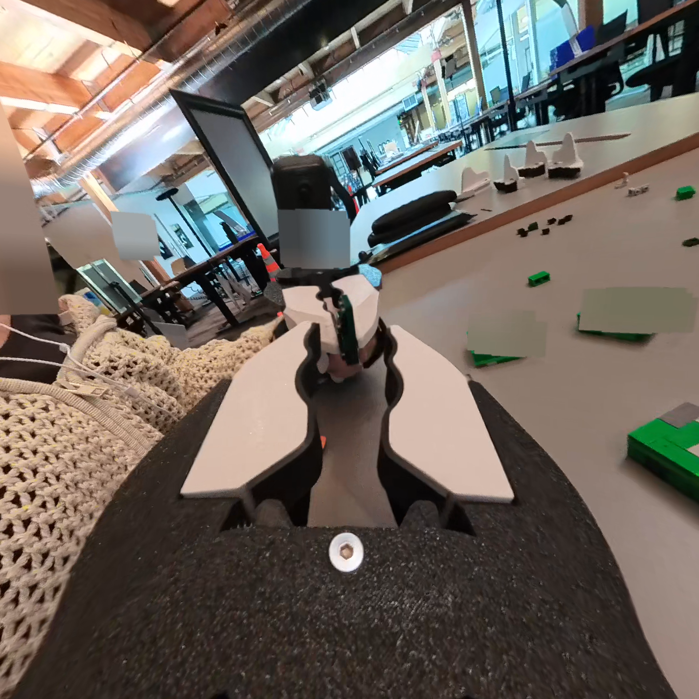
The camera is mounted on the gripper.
**Question:** Can you tell me whether the point at x=233, y=367 or the point at x=213, y=451 is closer to the camera?
**Answer:** That's the point at x=213, y=451.

**Question:** Looking at this photo, what's the depth of the point at x=691, y=442?
**Answer:** Estimated at 123 mm.

**Question:** What is the Euclidean distance between the plate at x=348, y=329 and the green block at x=666, y=457?
**Answer:** About 145 mm.

